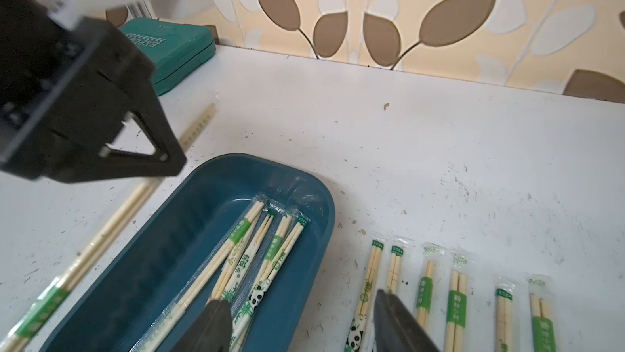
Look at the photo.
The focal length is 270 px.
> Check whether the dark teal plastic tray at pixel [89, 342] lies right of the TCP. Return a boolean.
False
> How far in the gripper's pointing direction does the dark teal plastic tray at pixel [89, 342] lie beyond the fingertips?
About 7.3 cm along the axis.
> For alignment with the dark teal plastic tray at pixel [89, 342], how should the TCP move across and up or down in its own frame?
Move the gripper 17.6 cm left and 13.6 cm down.
